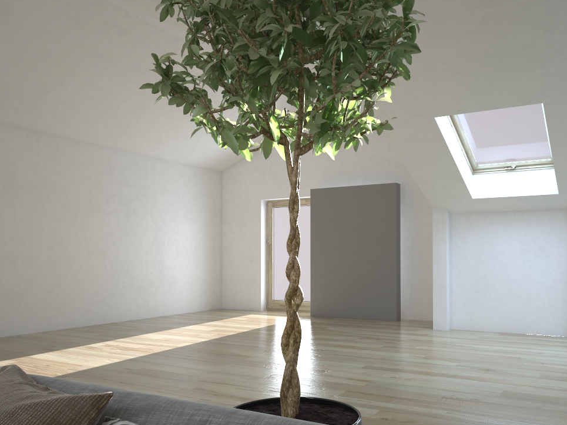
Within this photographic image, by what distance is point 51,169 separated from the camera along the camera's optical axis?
7687 mm

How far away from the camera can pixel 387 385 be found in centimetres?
402

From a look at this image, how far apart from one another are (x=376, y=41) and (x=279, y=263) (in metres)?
8.91

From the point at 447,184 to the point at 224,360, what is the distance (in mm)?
3566

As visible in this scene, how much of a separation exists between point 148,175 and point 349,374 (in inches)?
232

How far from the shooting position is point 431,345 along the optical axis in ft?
19.2

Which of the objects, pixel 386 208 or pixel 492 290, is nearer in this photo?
pixel 492 290

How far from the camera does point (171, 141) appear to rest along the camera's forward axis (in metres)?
8.98

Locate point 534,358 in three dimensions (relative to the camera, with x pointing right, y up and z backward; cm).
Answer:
(252, -147, -498)

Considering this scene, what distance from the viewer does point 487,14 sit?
4106 mm

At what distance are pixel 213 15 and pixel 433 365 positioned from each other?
4.14 metres

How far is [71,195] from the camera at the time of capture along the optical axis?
7.92 meters

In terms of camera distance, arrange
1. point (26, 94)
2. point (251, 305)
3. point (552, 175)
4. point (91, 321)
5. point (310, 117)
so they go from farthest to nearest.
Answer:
point (251, 305)
point (91, 321)
point (26, 94)
point (552, 175)
point (310, 117)

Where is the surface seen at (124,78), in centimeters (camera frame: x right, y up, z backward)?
(-203, 171, -702)

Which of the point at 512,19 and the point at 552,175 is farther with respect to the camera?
the point at 552,175

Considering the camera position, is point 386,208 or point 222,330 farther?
point 386,208

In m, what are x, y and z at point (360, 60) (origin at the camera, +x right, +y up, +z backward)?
(0.20, 0.39, -1.35)

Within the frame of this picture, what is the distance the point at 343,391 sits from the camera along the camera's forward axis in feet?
12.6

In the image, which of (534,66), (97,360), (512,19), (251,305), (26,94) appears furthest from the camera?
(251,305)

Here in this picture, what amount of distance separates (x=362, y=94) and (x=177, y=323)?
718 cm

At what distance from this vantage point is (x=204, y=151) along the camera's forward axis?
9.70 meters

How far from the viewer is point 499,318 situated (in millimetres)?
6843

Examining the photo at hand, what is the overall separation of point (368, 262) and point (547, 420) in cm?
549
